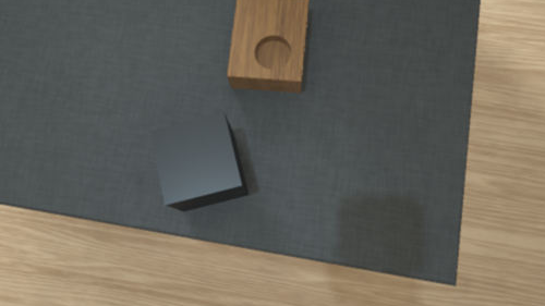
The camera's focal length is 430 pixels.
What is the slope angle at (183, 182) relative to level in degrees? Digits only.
0
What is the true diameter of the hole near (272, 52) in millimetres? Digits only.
25
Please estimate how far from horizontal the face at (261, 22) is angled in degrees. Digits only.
0
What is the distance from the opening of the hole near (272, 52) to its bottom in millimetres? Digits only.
8
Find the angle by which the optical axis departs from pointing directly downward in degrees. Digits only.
13
